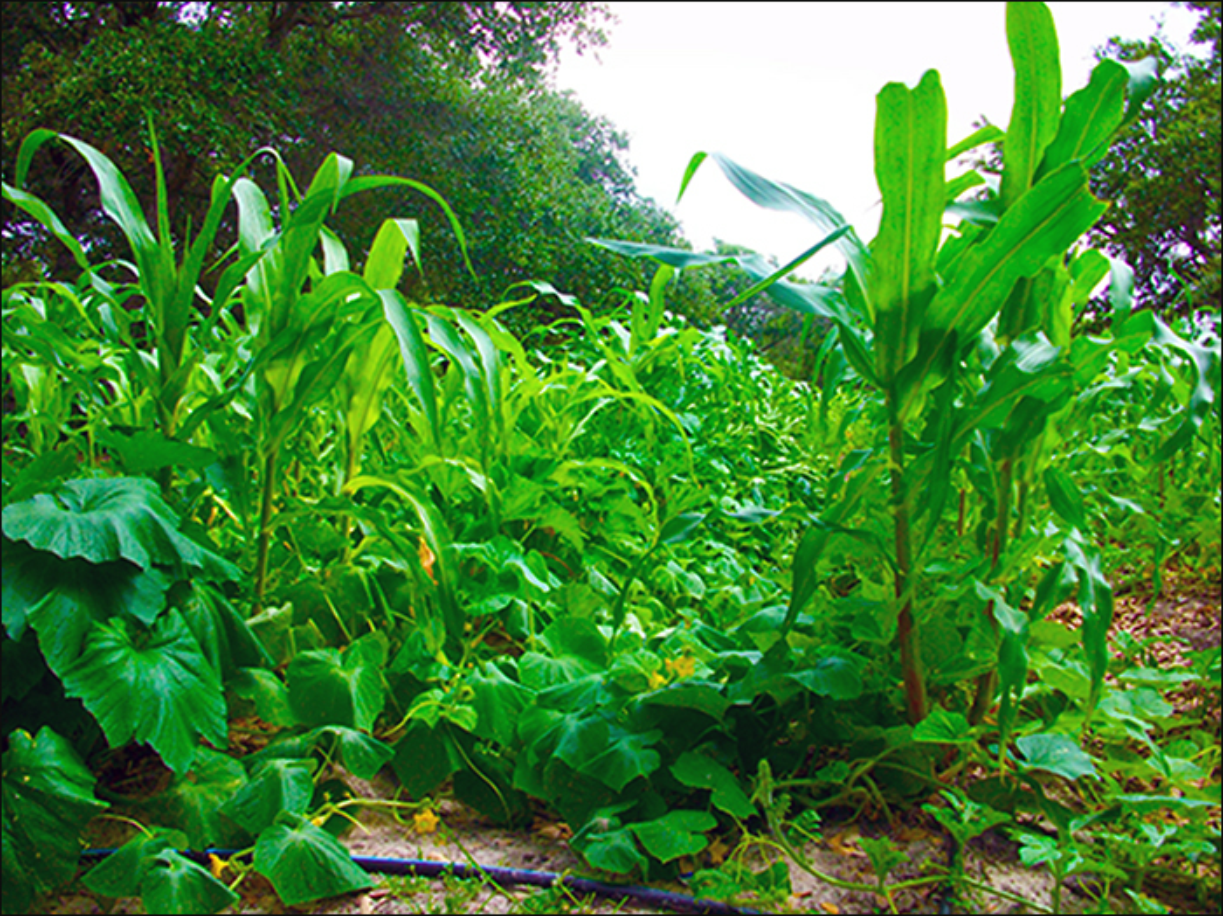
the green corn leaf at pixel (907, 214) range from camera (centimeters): 162.1
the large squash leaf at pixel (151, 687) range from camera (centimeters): 155.1
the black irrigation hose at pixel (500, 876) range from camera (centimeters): 160.5
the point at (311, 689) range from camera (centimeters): 181.3
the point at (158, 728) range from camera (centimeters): 152.4
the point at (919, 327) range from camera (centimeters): 167.8
